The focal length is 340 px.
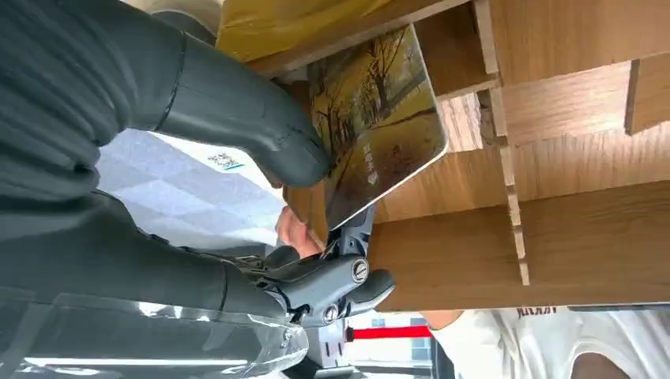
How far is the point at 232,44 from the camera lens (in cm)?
13.7

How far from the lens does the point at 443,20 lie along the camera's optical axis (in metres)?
0.132

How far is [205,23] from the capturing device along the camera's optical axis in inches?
6.97

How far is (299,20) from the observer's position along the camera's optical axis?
0.412 feet

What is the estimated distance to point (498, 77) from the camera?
116mm

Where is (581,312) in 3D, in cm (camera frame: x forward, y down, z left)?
(65.2, 23.2, -47.3)

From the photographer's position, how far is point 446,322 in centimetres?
69.1

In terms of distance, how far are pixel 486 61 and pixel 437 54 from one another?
22mm

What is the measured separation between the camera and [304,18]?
0.125m

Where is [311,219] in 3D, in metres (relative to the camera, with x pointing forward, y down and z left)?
(0.179, 0.014, 0.013)

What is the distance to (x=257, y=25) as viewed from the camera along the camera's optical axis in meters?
0.133

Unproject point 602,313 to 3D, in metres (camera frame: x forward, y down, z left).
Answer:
(0.627, 0.226, -0.495)

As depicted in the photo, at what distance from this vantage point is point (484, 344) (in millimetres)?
692

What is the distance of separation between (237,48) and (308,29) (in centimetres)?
3.2
